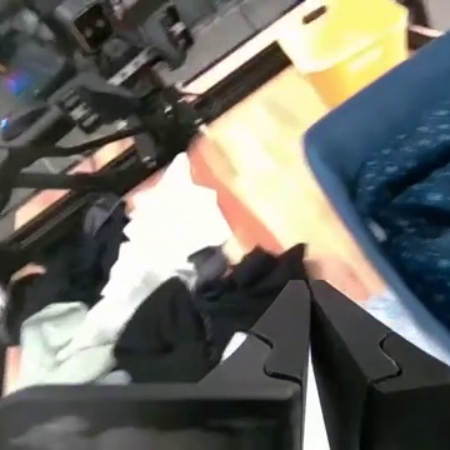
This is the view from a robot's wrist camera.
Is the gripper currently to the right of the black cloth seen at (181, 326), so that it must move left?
yep
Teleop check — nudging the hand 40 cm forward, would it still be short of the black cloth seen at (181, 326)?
nope
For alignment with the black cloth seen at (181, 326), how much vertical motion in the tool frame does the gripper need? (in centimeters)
19.1 down
